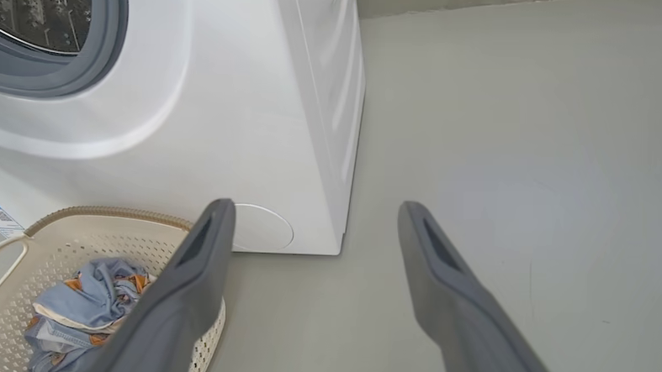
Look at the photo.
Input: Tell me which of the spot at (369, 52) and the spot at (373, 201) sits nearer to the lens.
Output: spot at (373, 201)
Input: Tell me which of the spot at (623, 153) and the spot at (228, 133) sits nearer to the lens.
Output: spot at (228, 133)
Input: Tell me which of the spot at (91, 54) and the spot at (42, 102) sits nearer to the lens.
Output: spot at (91, 54)
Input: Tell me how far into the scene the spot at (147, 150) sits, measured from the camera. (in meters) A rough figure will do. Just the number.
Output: 0.47
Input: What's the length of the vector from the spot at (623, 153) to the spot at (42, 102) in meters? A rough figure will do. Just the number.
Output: 0.81
